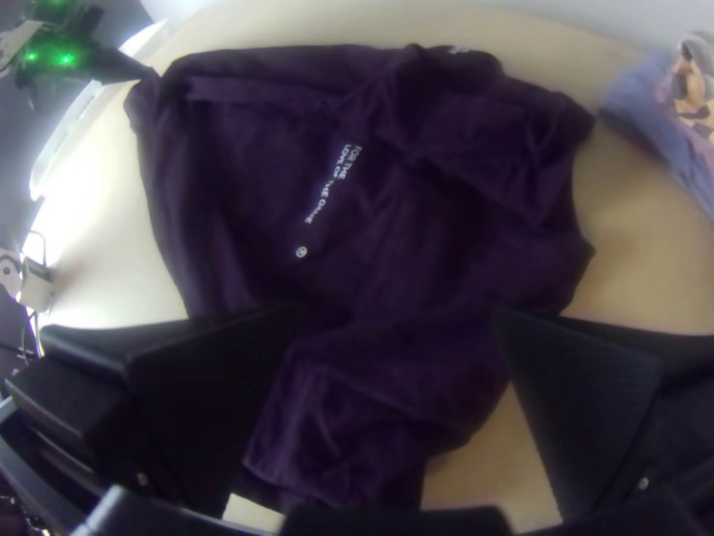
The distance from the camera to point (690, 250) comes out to 18 cm.
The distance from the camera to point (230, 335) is 8 cm.
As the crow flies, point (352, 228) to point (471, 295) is 10 cm.
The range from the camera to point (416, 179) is 24 cm.
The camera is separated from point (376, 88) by 24 cm.
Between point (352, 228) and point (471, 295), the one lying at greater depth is point (352, 228).
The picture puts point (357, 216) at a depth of 26 cm.
